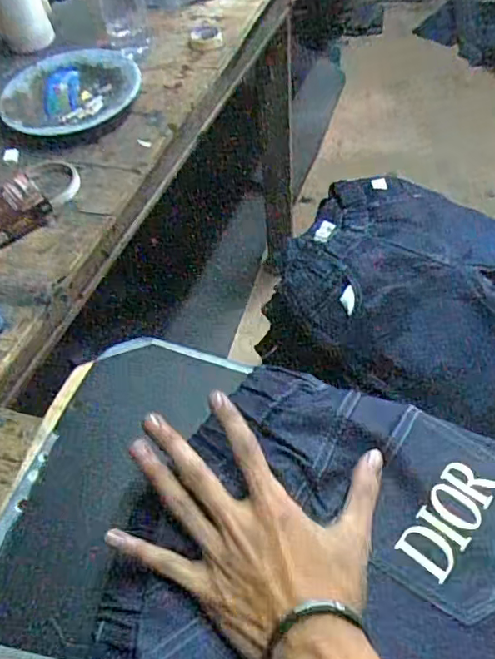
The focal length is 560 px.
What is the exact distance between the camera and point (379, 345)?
0.87m

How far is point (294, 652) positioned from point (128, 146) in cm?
62.3

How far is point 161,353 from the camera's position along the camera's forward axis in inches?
18.89

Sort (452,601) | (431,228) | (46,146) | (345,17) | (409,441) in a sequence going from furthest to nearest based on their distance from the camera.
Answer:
(345,17) → (431,228) → (46,146) → (409,441) → (452,601)

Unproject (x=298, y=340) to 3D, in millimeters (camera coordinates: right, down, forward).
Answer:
(83, 19, 897)

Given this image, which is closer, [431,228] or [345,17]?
[431,228]

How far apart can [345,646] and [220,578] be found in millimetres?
85

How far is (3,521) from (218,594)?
17.6 cm

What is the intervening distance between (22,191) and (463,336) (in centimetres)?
65.3

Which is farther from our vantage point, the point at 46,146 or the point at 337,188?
the point at 337,188

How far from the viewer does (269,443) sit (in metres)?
0.40

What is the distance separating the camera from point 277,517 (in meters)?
0.35

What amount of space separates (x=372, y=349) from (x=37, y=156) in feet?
1.81

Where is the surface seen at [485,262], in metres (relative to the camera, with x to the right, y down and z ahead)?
(0.361, -0.101, 0.845)

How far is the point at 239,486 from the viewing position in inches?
14.58

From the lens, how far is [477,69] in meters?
2.01

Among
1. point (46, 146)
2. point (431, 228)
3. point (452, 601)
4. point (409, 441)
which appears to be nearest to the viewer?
point (452, 601)

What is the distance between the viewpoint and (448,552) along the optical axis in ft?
1.19

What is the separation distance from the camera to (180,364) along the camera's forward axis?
46.9 centimetres

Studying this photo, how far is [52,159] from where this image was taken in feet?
2.32

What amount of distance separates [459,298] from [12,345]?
627 millimetres

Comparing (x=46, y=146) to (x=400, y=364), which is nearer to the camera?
(x=46, y=146)

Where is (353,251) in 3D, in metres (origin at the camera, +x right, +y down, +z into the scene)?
(0.162, -0.119, 0.851)
